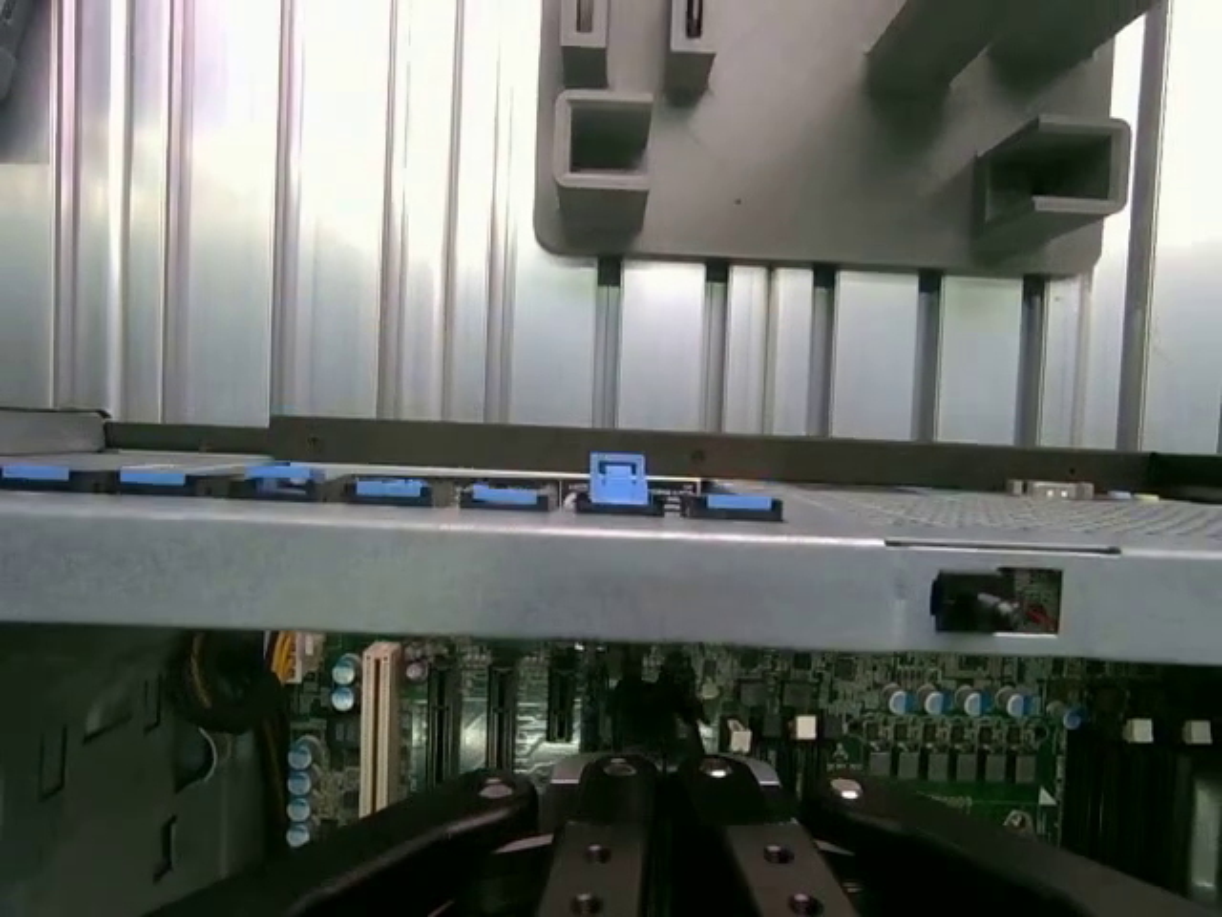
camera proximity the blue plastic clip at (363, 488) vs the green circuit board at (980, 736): the blue plastic clip
